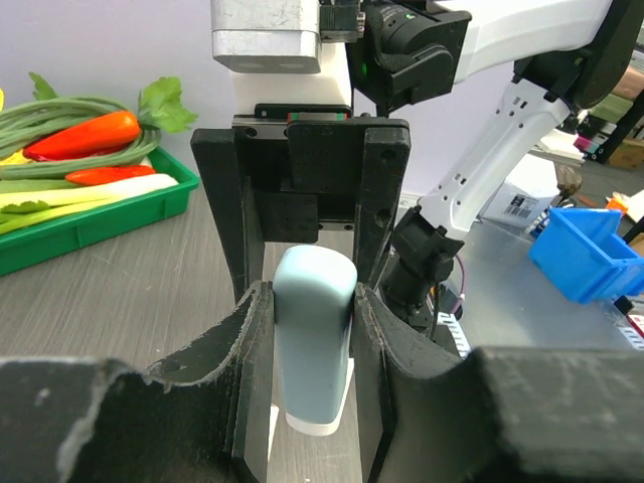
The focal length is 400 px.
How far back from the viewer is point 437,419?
1.91 inches

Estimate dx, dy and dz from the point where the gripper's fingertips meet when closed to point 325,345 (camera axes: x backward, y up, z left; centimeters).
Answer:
(-0.2, -2.1, -0.4)

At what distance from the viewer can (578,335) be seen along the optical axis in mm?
655

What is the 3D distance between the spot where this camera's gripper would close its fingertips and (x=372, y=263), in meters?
0.07

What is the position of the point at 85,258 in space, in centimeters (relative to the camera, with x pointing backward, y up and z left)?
(-51.3, -1.9, 31.1)

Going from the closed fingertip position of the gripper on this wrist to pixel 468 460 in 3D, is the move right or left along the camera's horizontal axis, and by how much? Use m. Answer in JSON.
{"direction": "right", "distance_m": 0.019}

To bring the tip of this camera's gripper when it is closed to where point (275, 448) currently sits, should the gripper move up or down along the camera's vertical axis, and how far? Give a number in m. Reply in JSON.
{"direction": "down", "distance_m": 0.187}

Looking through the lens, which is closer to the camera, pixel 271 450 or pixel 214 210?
pixel 214 210

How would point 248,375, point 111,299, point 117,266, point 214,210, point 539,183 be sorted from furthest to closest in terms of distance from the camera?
point 539,183 > point 117,266 > point 111,299 > point 214,210 > point 248,375

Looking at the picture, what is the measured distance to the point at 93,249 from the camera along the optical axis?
1.732 ft

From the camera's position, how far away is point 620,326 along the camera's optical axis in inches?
27.64

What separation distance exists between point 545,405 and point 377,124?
0.17m

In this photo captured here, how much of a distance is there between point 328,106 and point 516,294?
24.73 inches

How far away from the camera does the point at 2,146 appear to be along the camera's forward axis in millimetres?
504

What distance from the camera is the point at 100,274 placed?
50.0 centimetres

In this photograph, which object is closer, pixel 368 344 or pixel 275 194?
pixel 368 344

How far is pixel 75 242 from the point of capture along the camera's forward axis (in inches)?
19.86

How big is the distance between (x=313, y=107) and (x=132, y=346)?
0.36 meters

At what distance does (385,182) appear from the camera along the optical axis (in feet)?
0.65

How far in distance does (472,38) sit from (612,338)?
62.7 centimetres

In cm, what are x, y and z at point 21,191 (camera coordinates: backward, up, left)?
(-47.0, 6.2, 36.2)

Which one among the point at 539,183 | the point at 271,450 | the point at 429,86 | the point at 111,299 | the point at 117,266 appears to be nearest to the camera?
the point at 429,86

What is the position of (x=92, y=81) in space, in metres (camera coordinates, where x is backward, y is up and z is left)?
(-0.635, 0.264, 0.375)

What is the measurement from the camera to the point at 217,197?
20.6cm

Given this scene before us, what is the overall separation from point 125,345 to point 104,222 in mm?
178

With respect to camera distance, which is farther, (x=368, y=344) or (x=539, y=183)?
(x=539, y=183)

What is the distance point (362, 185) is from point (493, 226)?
76.0 centimetres
